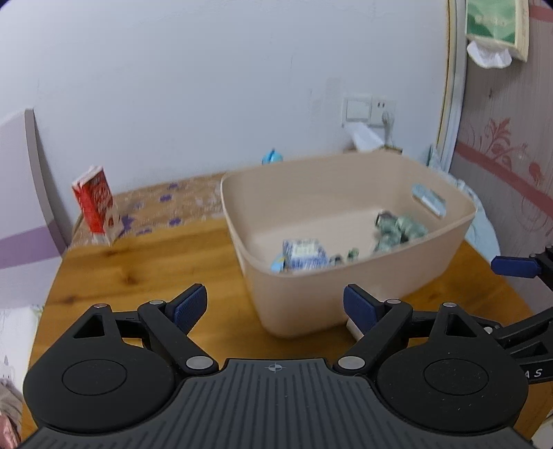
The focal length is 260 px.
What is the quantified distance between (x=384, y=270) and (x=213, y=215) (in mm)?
332

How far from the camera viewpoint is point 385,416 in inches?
1.56

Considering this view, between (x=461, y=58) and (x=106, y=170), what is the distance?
1071 mm

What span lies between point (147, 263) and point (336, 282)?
11.68 inches

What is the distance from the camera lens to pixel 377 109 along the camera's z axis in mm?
617

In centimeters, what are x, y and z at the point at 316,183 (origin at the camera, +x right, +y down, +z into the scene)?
(6.0, -6.5, 38.2)

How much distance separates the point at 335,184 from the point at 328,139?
30.2 cm

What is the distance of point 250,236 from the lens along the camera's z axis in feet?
1.272

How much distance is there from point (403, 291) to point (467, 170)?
664 millimetres

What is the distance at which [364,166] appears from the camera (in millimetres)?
392

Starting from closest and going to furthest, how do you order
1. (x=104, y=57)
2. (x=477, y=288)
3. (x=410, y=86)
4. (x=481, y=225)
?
(x=477, y=288)
(x=104, y=57)
(x=481, y=225)
(x=410, y=86)

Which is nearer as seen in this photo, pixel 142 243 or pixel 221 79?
pixel 142 243

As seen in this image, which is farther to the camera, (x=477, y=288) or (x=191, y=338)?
(x=477, y=288)

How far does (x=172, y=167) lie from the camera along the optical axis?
0.577 m

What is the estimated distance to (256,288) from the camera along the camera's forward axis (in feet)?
0.716

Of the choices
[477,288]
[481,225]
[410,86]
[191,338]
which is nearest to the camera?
[191,338]

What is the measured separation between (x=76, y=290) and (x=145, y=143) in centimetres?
36.7

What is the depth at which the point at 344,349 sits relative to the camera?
0.814 feet

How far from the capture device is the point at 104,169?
0.523m

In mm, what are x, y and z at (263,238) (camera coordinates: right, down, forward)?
(-20, 19, 394)

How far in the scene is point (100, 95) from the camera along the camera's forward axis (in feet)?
1.383

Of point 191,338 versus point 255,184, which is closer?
point 191,338

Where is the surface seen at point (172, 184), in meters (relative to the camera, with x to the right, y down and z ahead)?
(-0.244, -0.098, 0.570)
